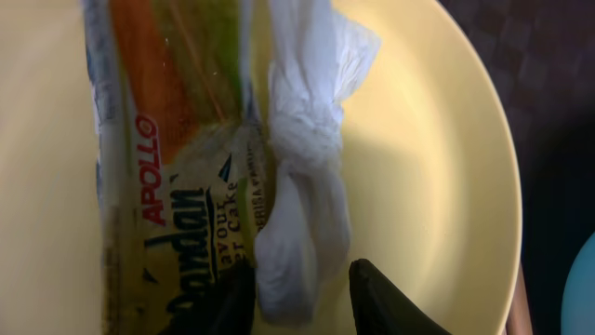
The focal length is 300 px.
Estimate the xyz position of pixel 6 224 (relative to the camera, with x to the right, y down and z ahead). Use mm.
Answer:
(-96, 18, 98)

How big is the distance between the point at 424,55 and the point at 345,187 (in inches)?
2.13

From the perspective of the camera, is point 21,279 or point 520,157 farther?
point 520,157

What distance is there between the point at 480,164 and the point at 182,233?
100 mm

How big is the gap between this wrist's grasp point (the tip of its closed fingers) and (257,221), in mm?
22

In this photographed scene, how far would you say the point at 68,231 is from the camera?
0.331ft

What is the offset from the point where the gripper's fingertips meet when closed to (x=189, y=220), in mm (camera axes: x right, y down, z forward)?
(-35, -17, 2)

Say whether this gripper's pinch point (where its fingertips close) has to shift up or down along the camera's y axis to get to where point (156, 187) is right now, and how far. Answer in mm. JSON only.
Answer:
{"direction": "up", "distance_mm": 28}

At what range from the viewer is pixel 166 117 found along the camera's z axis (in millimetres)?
98

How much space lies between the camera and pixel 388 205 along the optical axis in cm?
10.9

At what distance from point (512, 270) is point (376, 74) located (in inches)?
3.05

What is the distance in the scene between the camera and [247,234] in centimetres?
10.0

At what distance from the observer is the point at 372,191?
110 millimetres

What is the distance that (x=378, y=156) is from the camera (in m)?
0.111

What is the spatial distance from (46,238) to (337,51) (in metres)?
0.117

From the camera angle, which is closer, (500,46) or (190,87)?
(190,87)

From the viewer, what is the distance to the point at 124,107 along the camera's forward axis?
92 millimetres

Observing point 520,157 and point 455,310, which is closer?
point 455,310

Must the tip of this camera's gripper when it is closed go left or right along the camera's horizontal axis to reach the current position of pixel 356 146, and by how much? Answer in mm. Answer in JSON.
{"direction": "right", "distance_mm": 22}

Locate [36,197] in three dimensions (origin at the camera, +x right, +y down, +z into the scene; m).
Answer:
(-0.089, 0.010, 0.101)

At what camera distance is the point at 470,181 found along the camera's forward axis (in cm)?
10.2

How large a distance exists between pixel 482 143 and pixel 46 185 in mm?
148

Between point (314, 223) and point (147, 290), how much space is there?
0.182 ft

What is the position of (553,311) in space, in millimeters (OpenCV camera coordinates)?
(95, 53, 112)

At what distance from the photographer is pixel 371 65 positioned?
0.111m
